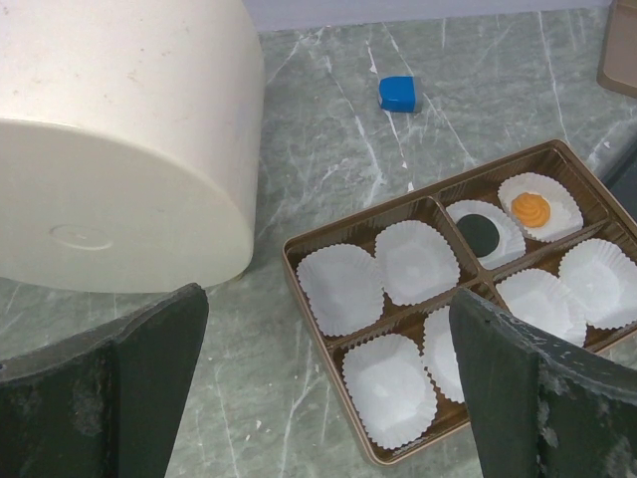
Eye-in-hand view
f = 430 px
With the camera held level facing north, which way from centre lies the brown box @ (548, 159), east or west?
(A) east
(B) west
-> (A)
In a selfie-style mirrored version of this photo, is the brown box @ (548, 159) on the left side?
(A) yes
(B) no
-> (A)
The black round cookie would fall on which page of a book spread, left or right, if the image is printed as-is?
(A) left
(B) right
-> (B)
